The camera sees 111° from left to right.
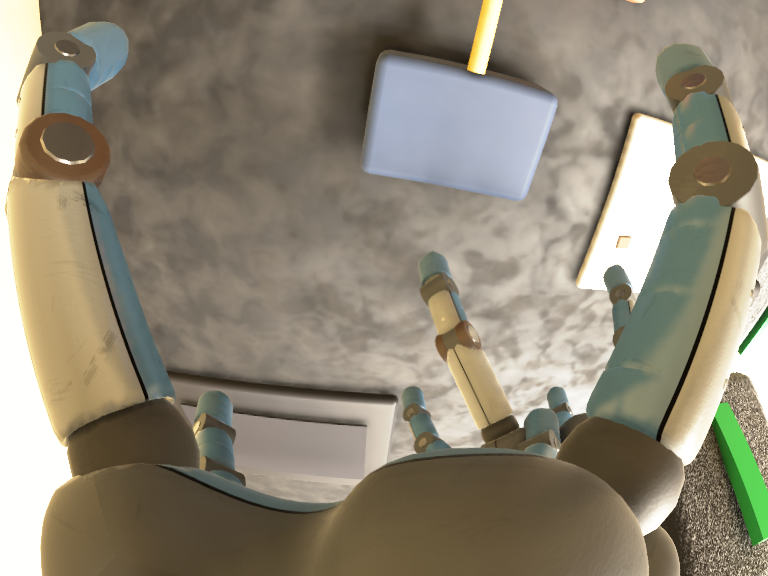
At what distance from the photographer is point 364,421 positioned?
53.3cm

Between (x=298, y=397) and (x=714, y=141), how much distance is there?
0.510 metres

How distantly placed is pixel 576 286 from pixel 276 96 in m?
0.347

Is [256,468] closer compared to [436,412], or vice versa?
[436,412]

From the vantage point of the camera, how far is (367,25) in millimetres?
247

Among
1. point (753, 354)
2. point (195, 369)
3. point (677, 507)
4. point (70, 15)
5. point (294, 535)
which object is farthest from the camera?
point (753, 354)

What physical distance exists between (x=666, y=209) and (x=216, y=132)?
422mm

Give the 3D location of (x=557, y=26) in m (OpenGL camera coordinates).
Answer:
(0.132, 0.199, -0.236)

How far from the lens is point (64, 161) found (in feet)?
0.185

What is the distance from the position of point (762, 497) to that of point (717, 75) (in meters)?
0.999

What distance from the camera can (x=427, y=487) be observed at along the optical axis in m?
0.032

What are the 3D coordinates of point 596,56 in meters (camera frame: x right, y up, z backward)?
(0.169, 0.184, -0.247)

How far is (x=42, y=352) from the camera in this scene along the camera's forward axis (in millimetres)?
45

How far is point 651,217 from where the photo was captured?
0.321m

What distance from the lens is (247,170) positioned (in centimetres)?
32.4

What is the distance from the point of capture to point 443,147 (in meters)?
0.263

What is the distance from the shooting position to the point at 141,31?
9.35 inches

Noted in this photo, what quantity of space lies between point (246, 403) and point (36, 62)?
51.8 cm

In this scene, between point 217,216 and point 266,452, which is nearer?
point 217,216

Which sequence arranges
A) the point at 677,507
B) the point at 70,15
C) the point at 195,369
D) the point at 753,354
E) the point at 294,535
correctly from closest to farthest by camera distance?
1. the point at 294,535
2. the point at 70,15
3. the point at 195,369
4. the point at 677,507
5. the point at 753,354

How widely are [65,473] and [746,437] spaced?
144.6 cm

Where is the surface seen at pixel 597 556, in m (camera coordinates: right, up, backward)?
(0.018, -0.023, -0.025)

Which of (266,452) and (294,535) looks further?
(266,452)
